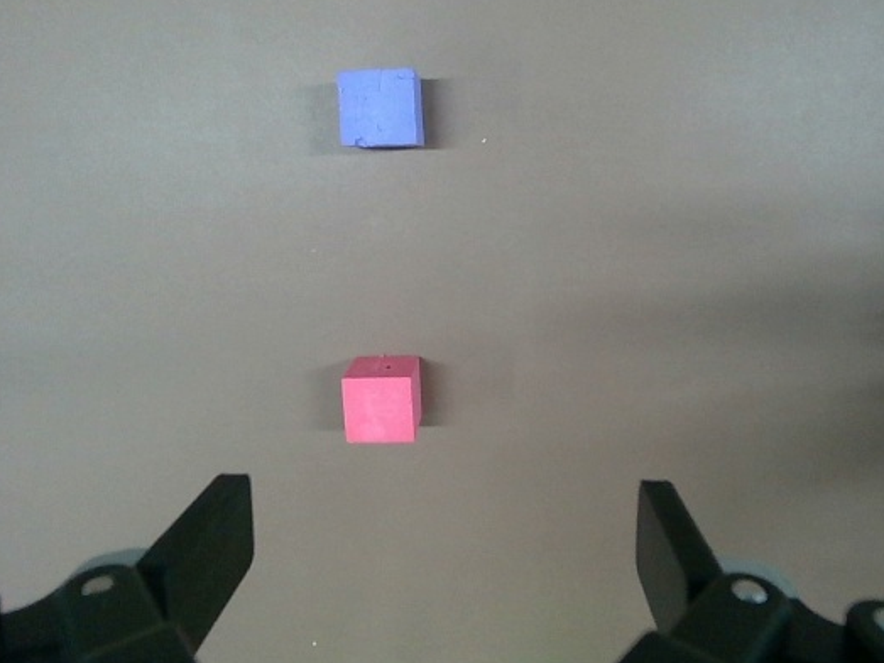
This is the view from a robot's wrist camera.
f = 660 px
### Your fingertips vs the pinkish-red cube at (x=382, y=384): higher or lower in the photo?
In the photo, the fingertips appear lower than the pinkish-red cube at (x=382, y=384).

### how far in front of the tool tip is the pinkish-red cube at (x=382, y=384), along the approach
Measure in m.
I'd say 0.389 m.

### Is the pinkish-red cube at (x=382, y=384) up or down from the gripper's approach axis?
Shift down.

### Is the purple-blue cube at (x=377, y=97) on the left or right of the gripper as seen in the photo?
Left for the purple-blue cube at (x=377, y=97).

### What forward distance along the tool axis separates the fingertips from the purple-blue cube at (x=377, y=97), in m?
0.372 m.

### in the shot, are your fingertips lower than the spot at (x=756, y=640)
No.

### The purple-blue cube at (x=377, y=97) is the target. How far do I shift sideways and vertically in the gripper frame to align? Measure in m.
You'd move 0.077 m left and 0.167 m up.

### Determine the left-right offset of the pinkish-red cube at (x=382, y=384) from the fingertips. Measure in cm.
It's 7.9 cm left.

